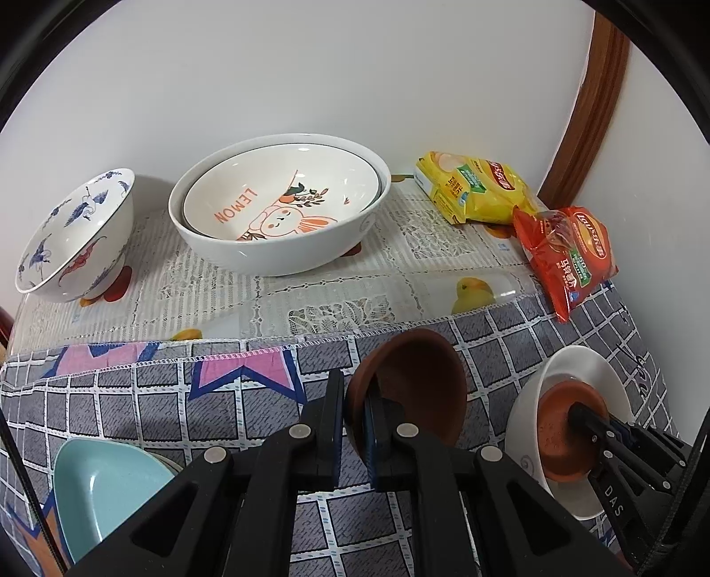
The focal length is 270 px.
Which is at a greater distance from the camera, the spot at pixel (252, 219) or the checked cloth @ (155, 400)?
spot at pixel (252, 219)
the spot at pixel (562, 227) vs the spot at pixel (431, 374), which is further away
spot at pixel (562, 227)
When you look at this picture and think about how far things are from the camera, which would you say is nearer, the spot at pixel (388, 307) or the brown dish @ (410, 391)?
brown dish @ (410, 391)
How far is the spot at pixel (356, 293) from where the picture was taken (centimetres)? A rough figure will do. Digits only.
22
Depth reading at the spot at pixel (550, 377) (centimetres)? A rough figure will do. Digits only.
15
